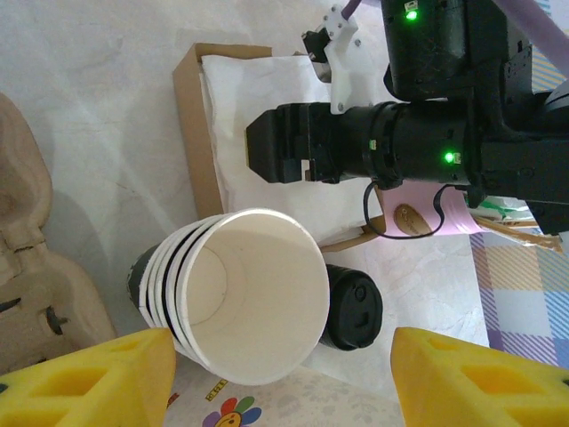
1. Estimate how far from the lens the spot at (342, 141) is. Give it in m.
0.271 metres
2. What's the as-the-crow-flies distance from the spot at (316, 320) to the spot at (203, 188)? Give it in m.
0.184 metres
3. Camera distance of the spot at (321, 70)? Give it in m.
0.285 metres
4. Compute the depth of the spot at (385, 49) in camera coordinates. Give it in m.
0.570 metres
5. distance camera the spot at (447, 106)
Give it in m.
0.213 metres
